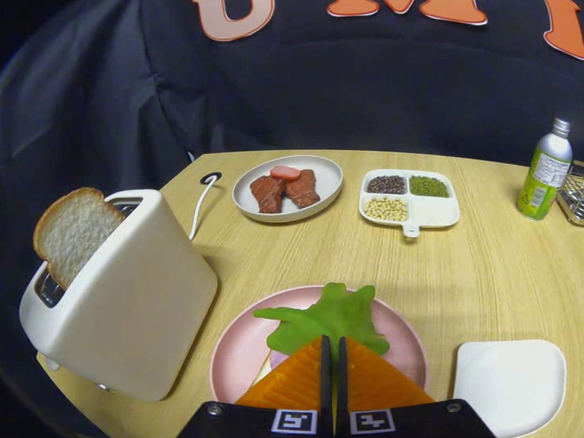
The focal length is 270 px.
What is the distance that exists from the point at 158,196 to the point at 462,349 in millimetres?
341

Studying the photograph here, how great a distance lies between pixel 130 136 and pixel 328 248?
0.80 m

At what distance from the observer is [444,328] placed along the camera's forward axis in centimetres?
22.2

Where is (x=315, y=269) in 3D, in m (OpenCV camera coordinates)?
(0.029, 0.074, 0.331)

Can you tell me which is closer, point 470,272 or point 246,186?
point 470,272

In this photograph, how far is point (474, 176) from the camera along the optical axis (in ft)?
1.44

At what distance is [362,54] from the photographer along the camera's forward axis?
0.50 m

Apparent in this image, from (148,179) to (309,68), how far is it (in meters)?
0.68

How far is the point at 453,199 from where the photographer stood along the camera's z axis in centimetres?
36.4

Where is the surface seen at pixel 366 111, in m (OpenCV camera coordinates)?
(0.177, -0.317, 0.607)

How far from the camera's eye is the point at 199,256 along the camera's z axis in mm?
292

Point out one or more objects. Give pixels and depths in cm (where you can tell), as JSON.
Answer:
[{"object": "leafy greens", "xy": [328, 315]}, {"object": "toaster", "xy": [130, 311], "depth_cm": 18.6}, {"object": "bread", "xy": [262, 371]}, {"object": "pink plate", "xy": [234, 351], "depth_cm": 23.3}]

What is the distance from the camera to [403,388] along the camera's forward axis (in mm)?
77

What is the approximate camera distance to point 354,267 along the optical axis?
12.69 inches

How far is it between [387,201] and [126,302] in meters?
0.38

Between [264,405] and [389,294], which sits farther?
[389,294]

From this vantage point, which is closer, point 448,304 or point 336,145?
point 448,304

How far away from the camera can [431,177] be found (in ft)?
1.43
